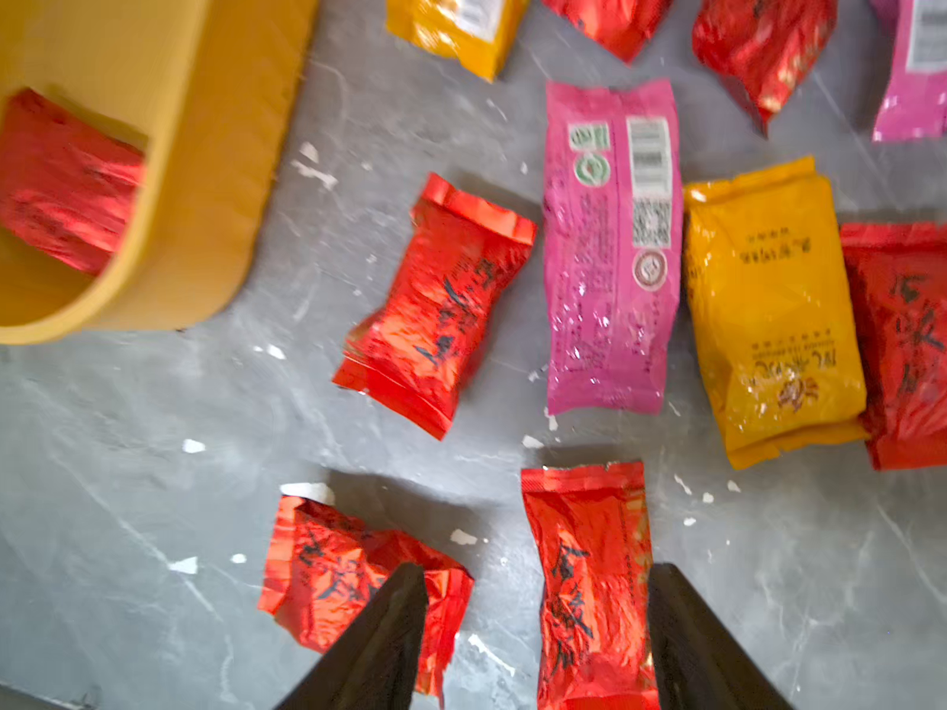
Question: The red sachet near (588, 541): how far in front of the fingers, along the direction the hand points?
Answer: 5.4 centimeters

Question: Check whether the red sachet near (588, 541) lies right of the TCP. Yes or no?
Answer: yes

